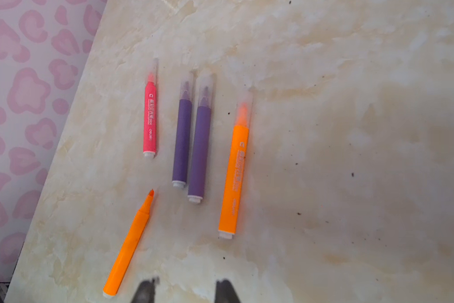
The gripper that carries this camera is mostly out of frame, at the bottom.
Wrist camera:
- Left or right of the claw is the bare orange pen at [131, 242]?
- Left
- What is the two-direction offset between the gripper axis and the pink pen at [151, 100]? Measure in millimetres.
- Left 38 mm, down 61 mm
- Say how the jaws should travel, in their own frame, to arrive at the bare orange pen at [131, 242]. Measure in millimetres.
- Left 57 mm, down 175 mm, forward 189 mm
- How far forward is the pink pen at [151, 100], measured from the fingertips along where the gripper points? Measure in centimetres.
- 31.3 cm
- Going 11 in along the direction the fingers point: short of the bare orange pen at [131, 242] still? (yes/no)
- No
